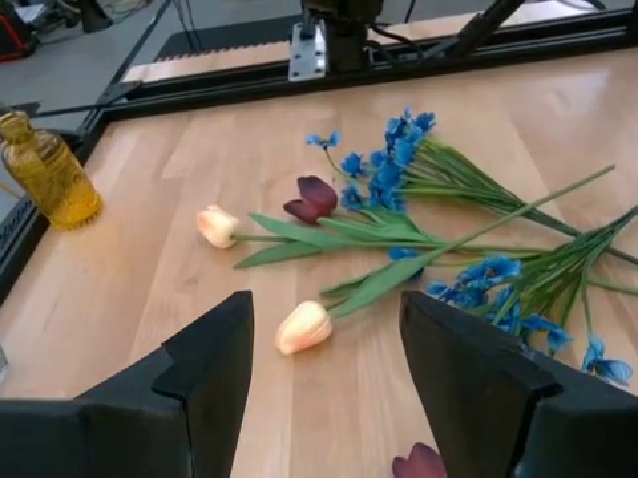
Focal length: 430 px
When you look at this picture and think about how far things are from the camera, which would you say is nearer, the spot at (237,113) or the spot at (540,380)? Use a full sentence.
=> From the camera's viewpoint, the closer of the spot at (237,113) and the spot at (540,380) is the spot at (540,380).
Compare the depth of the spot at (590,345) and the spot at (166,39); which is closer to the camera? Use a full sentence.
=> Of the spot at (590,345) and the spot at (166,39), the one in front from the camera's view is the spot at (590,345).
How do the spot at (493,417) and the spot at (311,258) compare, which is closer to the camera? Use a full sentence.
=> Between the spot at (493,417) and the spot at (311,258), the one closer to the camera is the spot at (493,417).
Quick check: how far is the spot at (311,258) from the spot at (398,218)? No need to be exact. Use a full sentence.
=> The spot at (311,258) and the spot at (398,218) sit about 87 mm from each other.
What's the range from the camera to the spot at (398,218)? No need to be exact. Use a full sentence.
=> The spot at (398,218) sits 401 mm from the camera.
